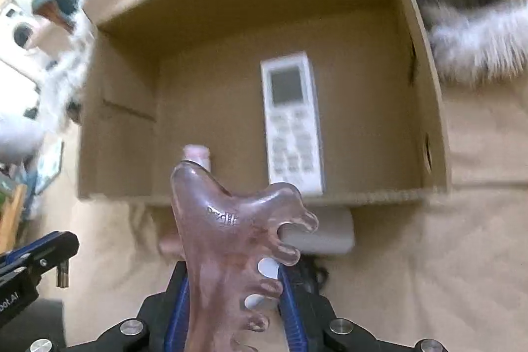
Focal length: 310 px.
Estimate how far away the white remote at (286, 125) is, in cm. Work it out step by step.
True span ≈ 4.8 cm
Opposite edges: (264, 127), (319, 123)
Span in pixels = sqrt((319 - 264)^2 + (127 - 123)^2) = 55 px
Distance = focal length * true span / span in pixels = 310 * 4.8 / 55 = 27.1 cm
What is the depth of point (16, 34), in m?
2.05
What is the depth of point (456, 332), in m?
0.16
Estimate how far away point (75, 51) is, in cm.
44.5
